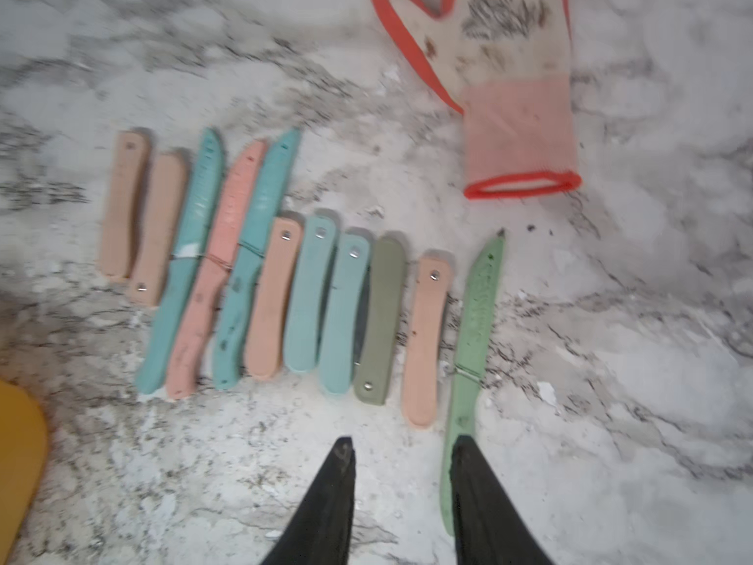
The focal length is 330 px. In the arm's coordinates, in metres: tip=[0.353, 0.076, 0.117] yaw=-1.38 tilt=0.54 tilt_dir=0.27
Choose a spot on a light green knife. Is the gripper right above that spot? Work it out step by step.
Light green knife: pixel (476, 324)
Going straight down, the gripper lands at: (403, 374)
Error right in the picture ~ 0.045 m
Error up in the picture ~ 0.029 m
Picture right, in the arm's axes = (cos(yaw), sin(yaw)) = (cos(-1.38), sin(-1.38)) = (0.190, -0.982)
Picture up, in the arm's axes = (-sin(yaw), cos(yaw)) = (0.982, 0.190)
Move = error right * picture right + error up * picture up = 0.045 * (0.190, -0.982) + 0.029 * (0.982, 0.190) = (0.037, -0.039) m
Target = tip + move = (0.353, 0.076) + (0.037, -0.039) = (0.390, 0.037) m
Distance to move = sqrt(0.037**2 + (-0.039)**2) = 0.054 m
Lined up (within 0.02 m)? 0.054 >= 0.02, so no
